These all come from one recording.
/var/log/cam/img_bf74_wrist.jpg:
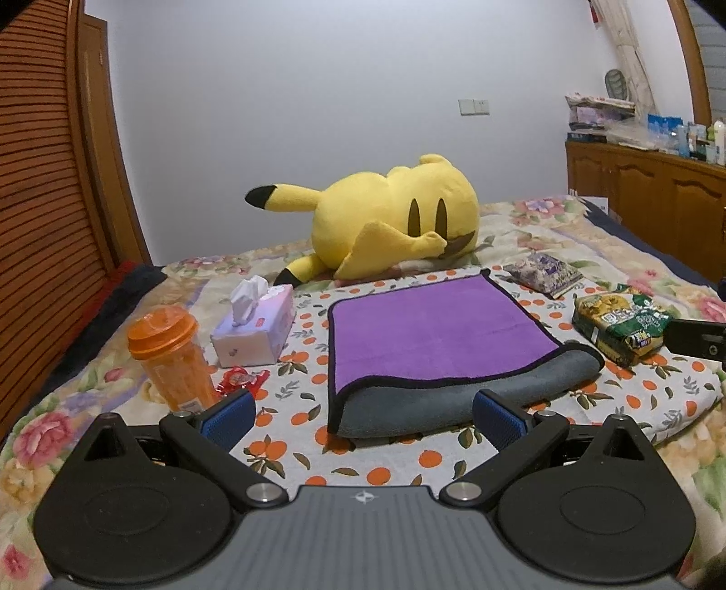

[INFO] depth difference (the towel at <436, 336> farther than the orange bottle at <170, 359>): 16.0 centimetres.
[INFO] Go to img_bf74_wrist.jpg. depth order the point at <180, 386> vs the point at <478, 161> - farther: The point at <478, 161>.
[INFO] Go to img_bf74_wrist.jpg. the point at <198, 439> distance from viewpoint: 7.9 centimetres.
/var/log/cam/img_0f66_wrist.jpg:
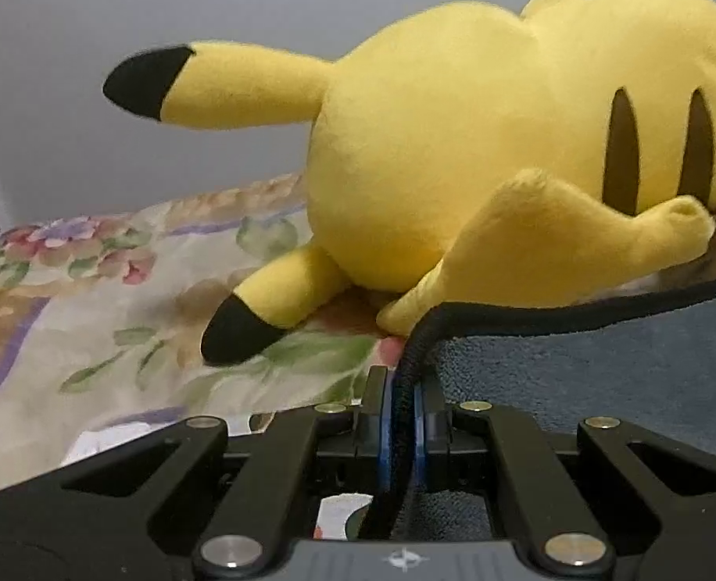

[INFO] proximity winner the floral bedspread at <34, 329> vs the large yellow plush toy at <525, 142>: The large yellow plush toy.
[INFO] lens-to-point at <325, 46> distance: 134.7 centimetres.
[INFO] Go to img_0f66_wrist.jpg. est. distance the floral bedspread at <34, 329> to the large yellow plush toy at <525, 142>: 47.6 centimetres.
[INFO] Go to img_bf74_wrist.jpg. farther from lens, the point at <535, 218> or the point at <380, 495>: The point at <535, 218>.
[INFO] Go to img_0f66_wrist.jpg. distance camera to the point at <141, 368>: 46.5 centimetres.
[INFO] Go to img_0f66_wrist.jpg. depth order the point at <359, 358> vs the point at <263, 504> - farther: The point at <359, 358>.
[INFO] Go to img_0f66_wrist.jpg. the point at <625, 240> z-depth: 32.5 centimetres.
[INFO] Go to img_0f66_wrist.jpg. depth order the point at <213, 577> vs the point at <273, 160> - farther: The point at <273, 160>.
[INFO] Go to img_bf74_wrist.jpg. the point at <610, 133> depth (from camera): 119.8 centimetres.
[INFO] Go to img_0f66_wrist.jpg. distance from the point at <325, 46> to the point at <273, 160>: 32.8 centimetres.
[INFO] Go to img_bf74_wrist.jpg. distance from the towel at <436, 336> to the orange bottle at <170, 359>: 33.2 centimetres.
